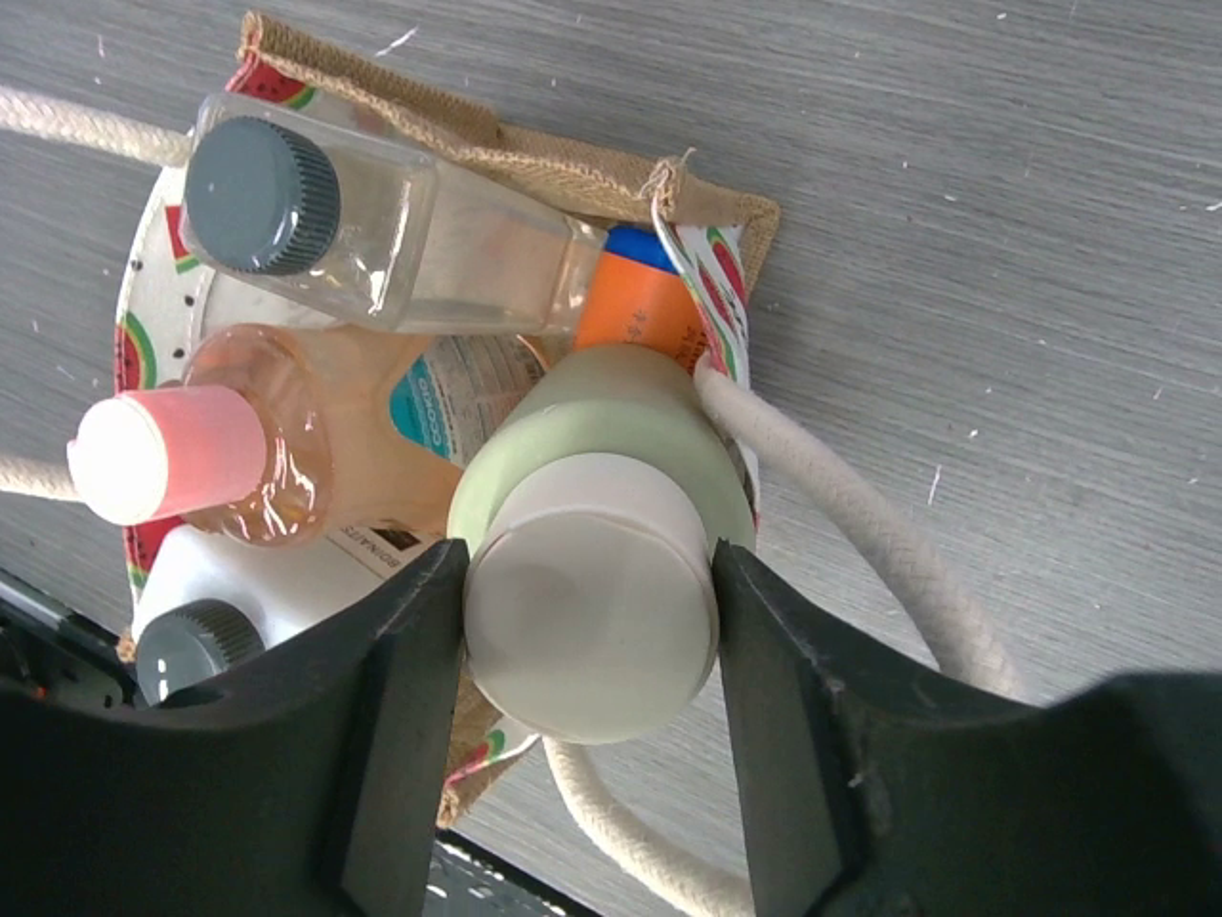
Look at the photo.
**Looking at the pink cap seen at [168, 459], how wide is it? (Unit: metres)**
Approximately 0.029 m.

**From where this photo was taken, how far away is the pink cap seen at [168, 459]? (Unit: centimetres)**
Approximately 16.2 cm.

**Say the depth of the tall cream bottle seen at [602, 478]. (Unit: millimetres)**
Approximately 135 mm.

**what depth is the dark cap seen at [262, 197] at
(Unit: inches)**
Approximately 6.6 in.

